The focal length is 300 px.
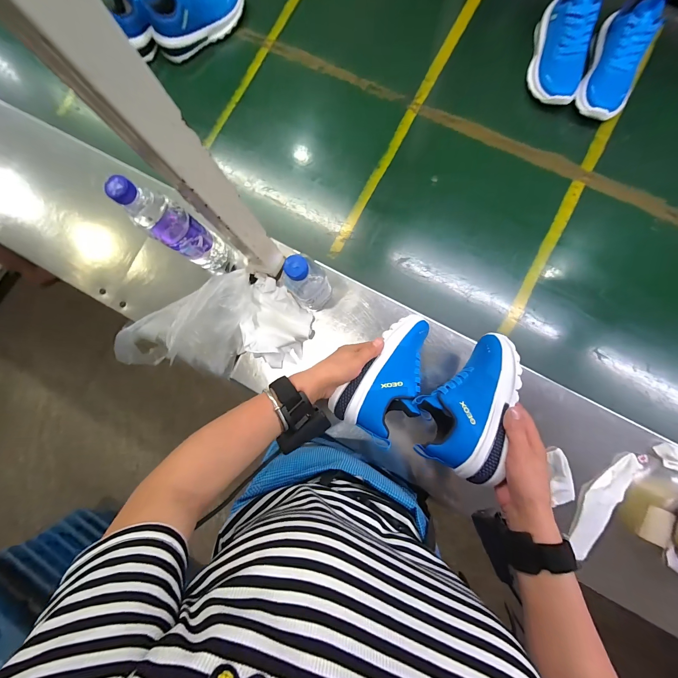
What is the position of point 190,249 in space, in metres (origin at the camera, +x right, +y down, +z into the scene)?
(-0.233, -0.141, 0.466)

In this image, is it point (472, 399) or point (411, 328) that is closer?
point (472, 399)

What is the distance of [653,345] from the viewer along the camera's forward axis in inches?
21.98

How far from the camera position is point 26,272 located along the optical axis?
1.283 meters

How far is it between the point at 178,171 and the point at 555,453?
0.636 meters

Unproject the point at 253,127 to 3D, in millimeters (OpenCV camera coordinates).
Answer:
(-183, -452, 636)

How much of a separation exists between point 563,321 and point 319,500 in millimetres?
686

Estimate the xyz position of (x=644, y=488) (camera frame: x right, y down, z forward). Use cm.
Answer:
(51.3, 25.1, 50.0)

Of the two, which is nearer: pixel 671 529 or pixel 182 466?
pixel 182 466

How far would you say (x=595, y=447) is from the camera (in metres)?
0.485

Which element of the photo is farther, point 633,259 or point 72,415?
point 72,415

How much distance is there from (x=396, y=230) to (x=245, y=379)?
91.0 centimetres

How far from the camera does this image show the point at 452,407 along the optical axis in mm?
374

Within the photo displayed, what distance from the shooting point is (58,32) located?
0.509ft

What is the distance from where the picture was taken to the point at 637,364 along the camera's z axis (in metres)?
0.578

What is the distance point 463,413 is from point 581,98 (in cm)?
62.4

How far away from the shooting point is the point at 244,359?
55.0 cm

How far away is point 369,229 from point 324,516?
115.1cm

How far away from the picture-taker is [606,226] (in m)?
0.596

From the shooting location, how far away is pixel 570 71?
0.529m

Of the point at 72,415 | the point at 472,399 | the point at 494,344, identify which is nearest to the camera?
the point at 472,399

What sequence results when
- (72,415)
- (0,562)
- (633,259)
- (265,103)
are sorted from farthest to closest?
(72,415) → (0,562) → (265,103) → (633,259)

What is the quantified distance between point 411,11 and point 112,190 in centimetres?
96.1
